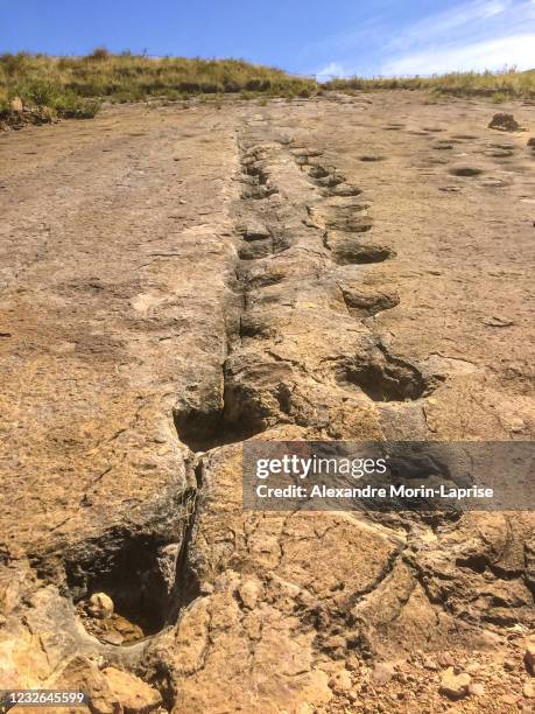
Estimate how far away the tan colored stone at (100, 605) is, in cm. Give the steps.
Edges: (87, 604), (114, 604)
True size ≈ 5.6 cm
Size in pixels = 114 - 87 = 27 px
Focal length ≈ 610 px
Distance from the camera = focal length × true size / size in pixels = 610 × 5.6 / 27 = 126.5 cm
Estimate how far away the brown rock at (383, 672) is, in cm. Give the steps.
Edges: (372, 673), (394, 673)
True size ≈ 4.0 cm
Size in pixels = 394 - 372 = 22 px
Distance from the camera = focal length × true size / size in pixels = 610 × 4.0 / 22 = 110.9 cm
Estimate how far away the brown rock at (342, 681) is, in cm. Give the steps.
Edges: (328, 682), (352, 682)
True size ≈ 4.1 cm
Size in pixels = 352 - 328 = 24 px
Distance from the camera = focal length × true size / size in pixels = 610 × 4.1 / 24 = 104.2 cm
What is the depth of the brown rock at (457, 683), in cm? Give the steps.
Edges: (439, 683), (471, 683)
True size ≈ 5.6 cm
Size in pixels = 471 - 439 = 32 px
Distance from the camera = focal length × true size / size in pixels = 610 × 5.6 / 32 = 106.8 cm
